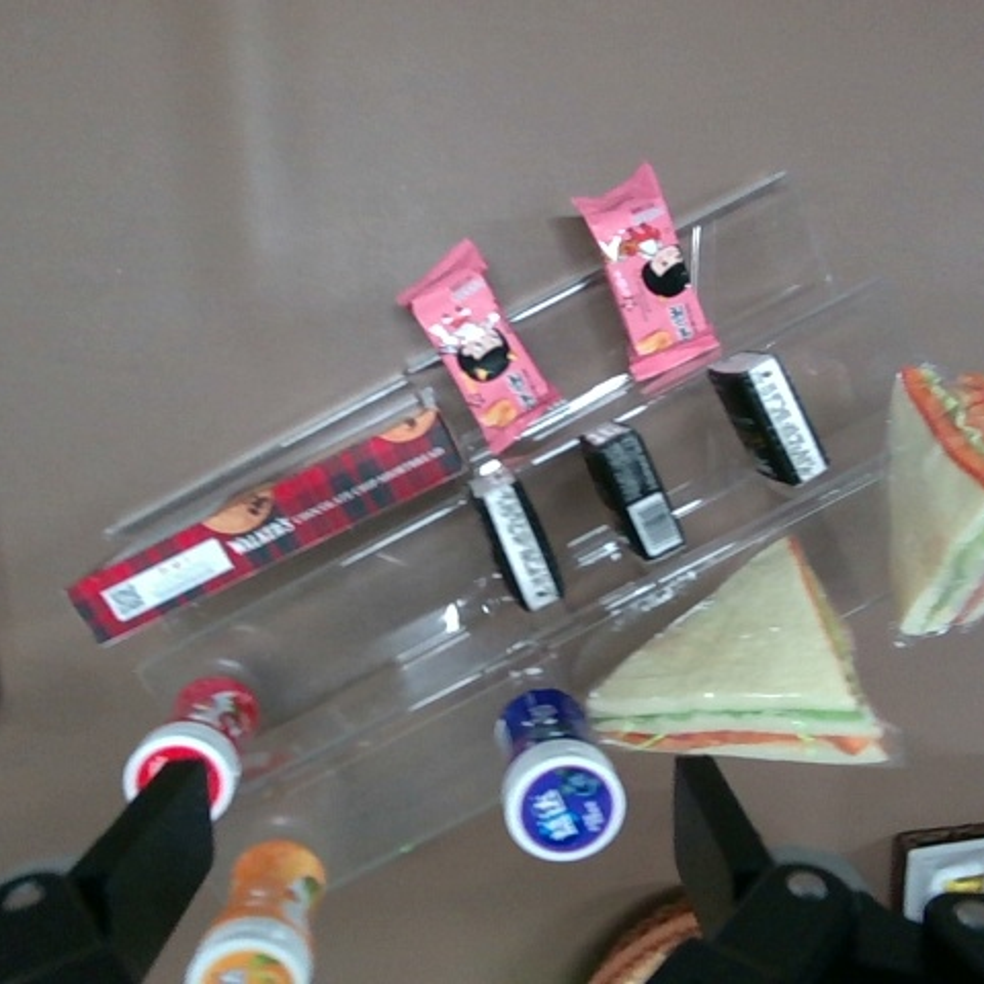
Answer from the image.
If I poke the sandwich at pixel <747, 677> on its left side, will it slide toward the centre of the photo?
no

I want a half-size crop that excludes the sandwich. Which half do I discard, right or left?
right

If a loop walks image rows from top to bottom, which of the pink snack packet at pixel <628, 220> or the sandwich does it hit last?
the sandwich

